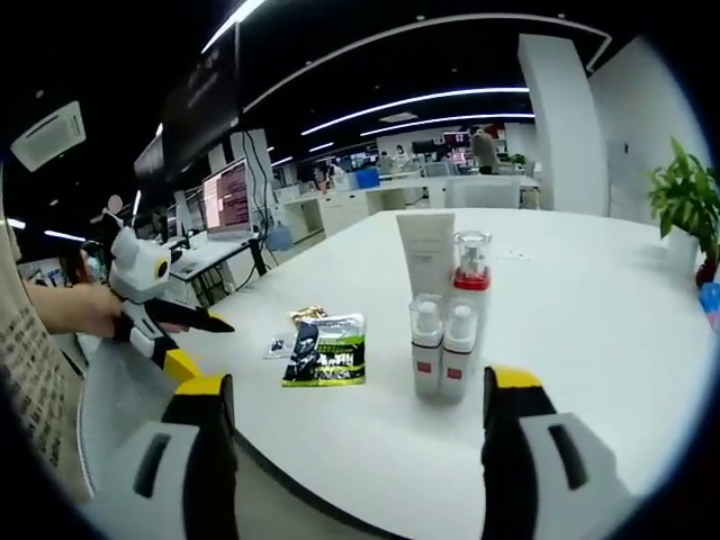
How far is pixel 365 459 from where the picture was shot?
175 mm

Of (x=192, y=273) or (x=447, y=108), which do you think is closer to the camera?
(x=192, y=273)

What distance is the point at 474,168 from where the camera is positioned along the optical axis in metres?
3.770

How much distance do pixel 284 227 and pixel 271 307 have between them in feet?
10.516

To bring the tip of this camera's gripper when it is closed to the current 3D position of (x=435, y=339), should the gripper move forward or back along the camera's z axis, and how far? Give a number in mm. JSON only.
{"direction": "forward", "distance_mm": 71}

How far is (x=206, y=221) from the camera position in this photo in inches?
30.81

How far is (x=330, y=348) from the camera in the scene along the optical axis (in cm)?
34.1

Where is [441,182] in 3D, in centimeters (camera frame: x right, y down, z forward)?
(89.4, -92.0, 229.3)

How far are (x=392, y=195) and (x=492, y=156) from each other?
1.847 meters

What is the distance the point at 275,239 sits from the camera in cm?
348.6

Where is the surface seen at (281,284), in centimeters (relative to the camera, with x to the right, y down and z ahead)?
(-20.5, 4.1, 61.7)

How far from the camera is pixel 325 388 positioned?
0.898 feet

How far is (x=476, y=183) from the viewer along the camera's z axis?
1095 mm

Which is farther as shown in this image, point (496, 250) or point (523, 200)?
point (523, 200)

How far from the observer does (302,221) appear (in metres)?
3.839

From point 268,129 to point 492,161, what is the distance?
4.611 metres

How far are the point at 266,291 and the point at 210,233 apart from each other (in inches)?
16.65

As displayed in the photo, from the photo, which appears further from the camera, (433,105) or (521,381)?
(433,105)

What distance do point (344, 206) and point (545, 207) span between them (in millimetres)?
2563

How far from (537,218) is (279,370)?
3.220 feet

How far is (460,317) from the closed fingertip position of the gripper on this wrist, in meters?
0.093

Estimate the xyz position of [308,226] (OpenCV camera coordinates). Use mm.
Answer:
(-833, -723, 3932)

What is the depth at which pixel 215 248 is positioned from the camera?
645mm

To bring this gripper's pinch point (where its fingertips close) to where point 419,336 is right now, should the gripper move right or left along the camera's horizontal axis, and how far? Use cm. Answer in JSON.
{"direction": "right", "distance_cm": 4.5}

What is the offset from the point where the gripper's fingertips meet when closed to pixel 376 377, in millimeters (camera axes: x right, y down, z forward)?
(12, 82, 150)

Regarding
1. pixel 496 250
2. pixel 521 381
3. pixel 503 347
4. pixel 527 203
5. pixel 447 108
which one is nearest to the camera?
pixel 521 381

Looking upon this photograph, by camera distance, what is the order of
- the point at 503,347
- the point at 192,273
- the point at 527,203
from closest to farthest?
the point at 503,347 → the point at 192,273 → the point at 527,203
